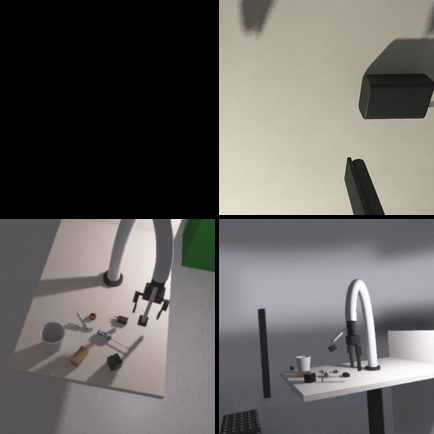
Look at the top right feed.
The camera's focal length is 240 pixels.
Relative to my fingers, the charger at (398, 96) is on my right.
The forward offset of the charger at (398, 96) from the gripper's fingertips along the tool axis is 3.1 centimetres.
